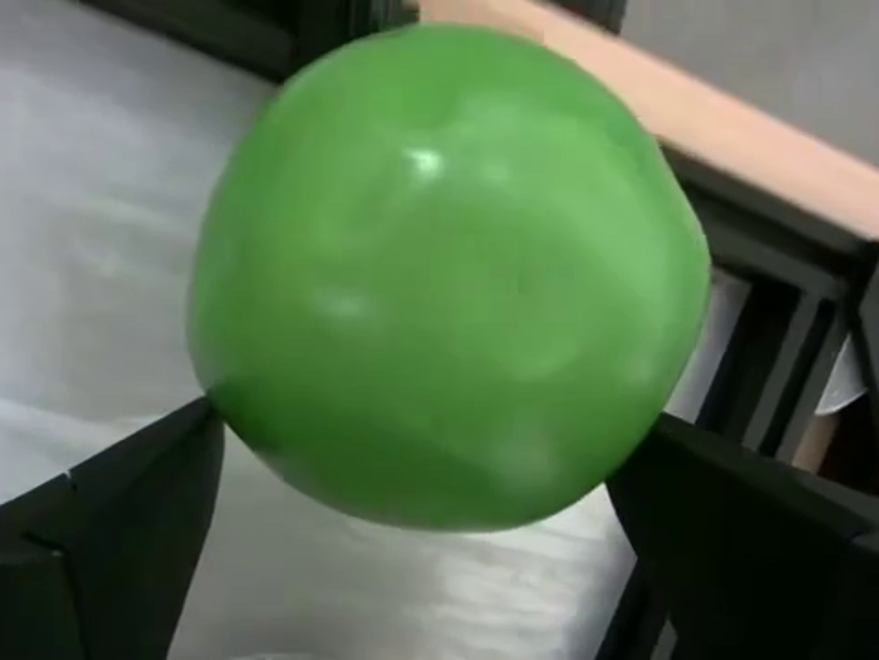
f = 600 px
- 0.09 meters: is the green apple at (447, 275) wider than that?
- No
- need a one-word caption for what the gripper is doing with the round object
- Holding
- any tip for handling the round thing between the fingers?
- grip gently, don't squeeze hard
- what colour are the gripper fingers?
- black
